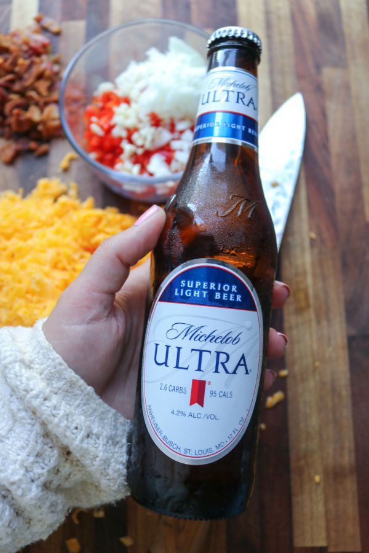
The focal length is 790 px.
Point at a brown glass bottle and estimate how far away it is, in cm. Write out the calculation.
Position in the image: (232, 241)
Edge pixels: (187, 517), (239, 31)
Span in the image = sqrt((239 - 187)**2 + (517 - 31)**2) = 489 px
Physical span ~ 24.2 cm
Depth = focal length * physical span / span in the image = 790 * 24.2 / 489 = 39.1 cm
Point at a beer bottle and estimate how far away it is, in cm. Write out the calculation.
Position in the image: (210, 306)
Edge pixels: (187, 517), (235, 26)
Span in the image = sqrt((235 - 187)**2 + (517 - 26)**2) = 493 px
Physical span ~ 23.9 cm
Depth = focal length * physical span / span in the image = 790 * 23.9 / 493 = 38.3 cm
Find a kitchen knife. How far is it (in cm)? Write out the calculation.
Position in the image: (282, 158)
Edge pixels: (278, 248), (292, 96)
Span in the image = sqrt((292 - 278)**2 + (248 - 96)**2) = 153 px
Physical span ~ 10.0 cm
Depth = focal length * physical span / span in the image = 790 * 10.0 / 153 = 51.6 cm
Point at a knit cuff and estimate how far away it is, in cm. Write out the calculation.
Position in the image: (75, 415)
Edge pixels: (27, 343), (127, 493)
Span in the image = sqrt((127 - 27)**2 + (493 - 343)**2) = 180 px
Physical span ~ 9.2 cm
Depth = focal length * physical span / span in the image = 790 * 9.2 / 180 = 40.4 cm
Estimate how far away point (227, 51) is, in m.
0.396
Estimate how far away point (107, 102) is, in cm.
54.5
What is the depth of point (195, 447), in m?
0.375
